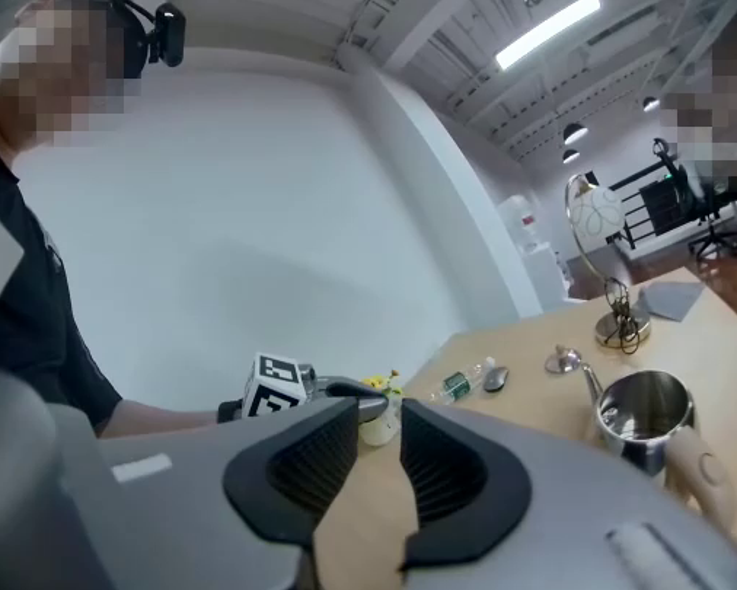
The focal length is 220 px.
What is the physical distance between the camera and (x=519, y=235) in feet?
4.900

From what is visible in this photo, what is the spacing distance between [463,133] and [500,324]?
300.1 centimetres

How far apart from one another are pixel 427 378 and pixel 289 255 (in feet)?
2.219

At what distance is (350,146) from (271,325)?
41.07 inches

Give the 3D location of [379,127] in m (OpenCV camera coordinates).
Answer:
(0.057, -1.078, 1.214)

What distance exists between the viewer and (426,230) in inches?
48.33

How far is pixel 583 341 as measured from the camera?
1.411ft

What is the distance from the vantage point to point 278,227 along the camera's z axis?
2.472 feet

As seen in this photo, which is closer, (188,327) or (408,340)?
(188,327)

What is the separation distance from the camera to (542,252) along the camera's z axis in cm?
138.0

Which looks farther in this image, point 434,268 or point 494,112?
point 494,112

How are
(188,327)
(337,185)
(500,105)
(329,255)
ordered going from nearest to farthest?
(188,327)
(329,255)
(337,185)
(500,105)

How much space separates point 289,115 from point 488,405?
1.468 metres

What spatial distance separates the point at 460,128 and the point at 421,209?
244.7 centimetres

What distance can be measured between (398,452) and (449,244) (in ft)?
3.494

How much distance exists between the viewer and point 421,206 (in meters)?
1.223

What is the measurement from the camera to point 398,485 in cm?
37.1

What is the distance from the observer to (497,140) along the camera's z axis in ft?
11.588

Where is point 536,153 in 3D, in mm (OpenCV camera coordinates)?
(4108, -3531, 4009)

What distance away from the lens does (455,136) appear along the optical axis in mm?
2346

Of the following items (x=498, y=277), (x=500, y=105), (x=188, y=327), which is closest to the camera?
(x=188, y=327)

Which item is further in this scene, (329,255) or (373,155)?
(373,155)

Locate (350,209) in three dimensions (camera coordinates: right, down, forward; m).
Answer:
(-0.085, -0.390, 0.962)
